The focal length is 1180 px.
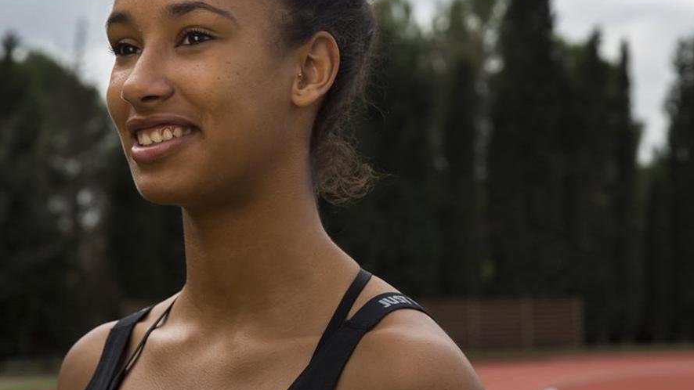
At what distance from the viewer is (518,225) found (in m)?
30.9

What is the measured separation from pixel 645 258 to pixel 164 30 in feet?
115

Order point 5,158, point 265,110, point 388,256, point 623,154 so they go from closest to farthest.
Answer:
point 265,110, point 5,158, point 388,256, point 623,154

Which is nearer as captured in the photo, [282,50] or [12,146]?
[282,50]

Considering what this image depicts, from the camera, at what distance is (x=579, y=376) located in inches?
936

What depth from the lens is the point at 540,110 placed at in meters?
31.2

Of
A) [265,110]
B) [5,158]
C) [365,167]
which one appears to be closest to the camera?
[265,110]

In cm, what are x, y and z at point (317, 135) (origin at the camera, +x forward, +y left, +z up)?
(176, 4, 9)

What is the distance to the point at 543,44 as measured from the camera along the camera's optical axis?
31.5m

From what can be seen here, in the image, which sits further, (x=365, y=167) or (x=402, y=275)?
(x=402, y=275)

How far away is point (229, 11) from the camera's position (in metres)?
1.57

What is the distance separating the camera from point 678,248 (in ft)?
115

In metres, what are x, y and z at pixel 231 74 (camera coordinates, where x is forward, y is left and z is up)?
(1.55, 0.15, 0.16)

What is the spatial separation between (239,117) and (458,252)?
93.9ft

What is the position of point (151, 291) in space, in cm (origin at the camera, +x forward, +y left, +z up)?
(2642, 435, -215)

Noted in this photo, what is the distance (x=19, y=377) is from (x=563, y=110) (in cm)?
1657

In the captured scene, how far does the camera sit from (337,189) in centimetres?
199

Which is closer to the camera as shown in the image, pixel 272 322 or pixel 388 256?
pixel 272 322

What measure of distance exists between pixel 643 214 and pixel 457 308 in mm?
11356

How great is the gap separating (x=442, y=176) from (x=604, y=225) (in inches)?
214

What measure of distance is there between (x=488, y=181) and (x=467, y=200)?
47.2 inches

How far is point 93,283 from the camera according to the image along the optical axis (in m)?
27.4

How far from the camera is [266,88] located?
1577 mm
